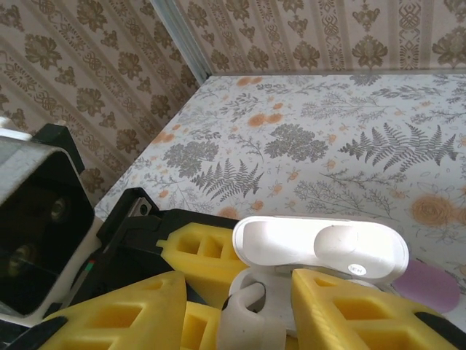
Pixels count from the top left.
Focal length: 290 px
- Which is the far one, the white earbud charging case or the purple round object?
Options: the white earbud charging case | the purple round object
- the purple round object
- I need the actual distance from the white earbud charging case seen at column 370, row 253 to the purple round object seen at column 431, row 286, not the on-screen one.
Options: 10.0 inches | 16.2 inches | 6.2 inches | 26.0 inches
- 10.0 inches
